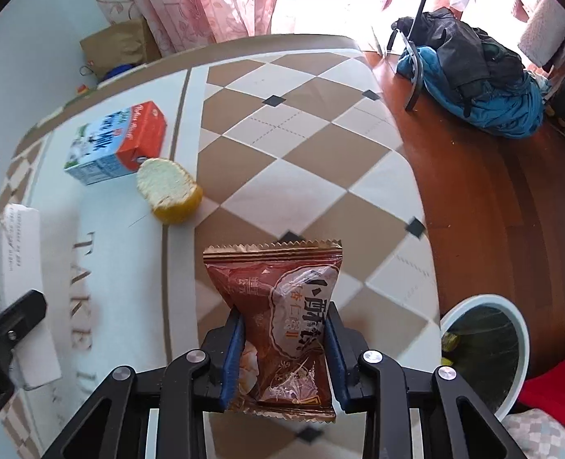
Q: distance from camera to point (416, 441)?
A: ~96 millimeters
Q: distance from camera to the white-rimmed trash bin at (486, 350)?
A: ~330 millimeters
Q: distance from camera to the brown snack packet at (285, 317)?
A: ~104 millimeters
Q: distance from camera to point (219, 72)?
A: ~207 millimeters
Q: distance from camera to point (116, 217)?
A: ~165 millimeters
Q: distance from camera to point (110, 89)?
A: ~227 millimeters
